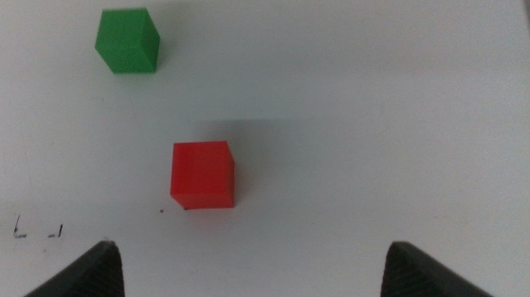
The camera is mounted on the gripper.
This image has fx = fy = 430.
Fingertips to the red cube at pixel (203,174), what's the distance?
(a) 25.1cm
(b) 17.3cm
a
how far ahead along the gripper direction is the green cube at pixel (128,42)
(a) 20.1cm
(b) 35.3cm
b
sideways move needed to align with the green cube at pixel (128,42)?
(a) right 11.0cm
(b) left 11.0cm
b
